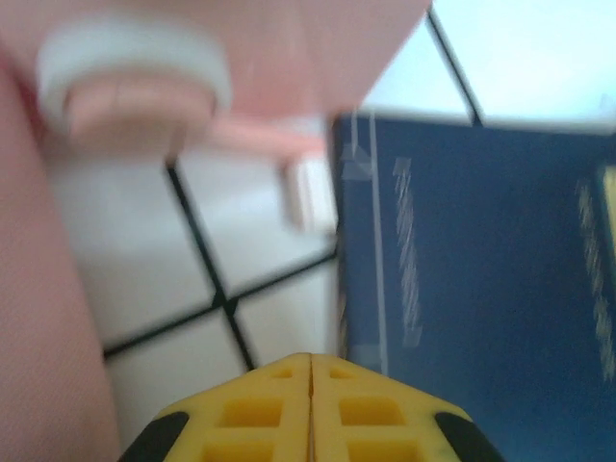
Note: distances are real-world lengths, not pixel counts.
[request] Distance between the point at (289, 153) and the point at (452, 80) please
[reply] 6.4 centimeters
[request] How far away does the point at (493, 413) sit from the point where this was shot?
[reply] 10.1 centimeters
[request] Find the real distance, not the image one, between the point at (614, 110) and the point at (138, 259).
[reply] 17.3 centimeters
[request] How far from the camera would you say the point at (452, 80) is?
[reply] 12.7 centimeters
[request] How far away does the point at (374, 270) sit from the point where this was shot?
[reply] 10.1 centimeters
[request] How far is the point at (374, 270) away from the point at (493, 413)?
[reply] 5.0 centimeters
[request] Camera distance of the point at (138, 259)?
[reply] 9.6 centimeters
[request] How far away does the point at (574, 398) sit from the point where this was shot?
[reply] 10.6 centimeters
